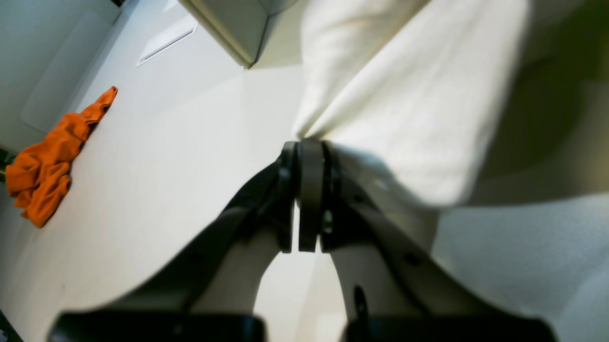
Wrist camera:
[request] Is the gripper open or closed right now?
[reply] The gripper looks closed, or very nearly so.
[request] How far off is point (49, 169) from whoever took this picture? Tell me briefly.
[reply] Around 64.4 cm.
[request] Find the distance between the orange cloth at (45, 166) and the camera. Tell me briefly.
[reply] 67.1 cm, roughly.
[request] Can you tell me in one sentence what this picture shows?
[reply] A black gripper reaches over a pale tabletop, with white fabric-like material by its fingertips and a crumpled orange cloth off to the left.
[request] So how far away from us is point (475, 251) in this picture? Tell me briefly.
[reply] About 16.0 cm from the camera.
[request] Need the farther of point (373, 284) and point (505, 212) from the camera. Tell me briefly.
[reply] Point (505, 212) is further away.
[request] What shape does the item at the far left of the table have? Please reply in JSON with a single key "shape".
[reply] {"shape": "irregular and crumpled"}
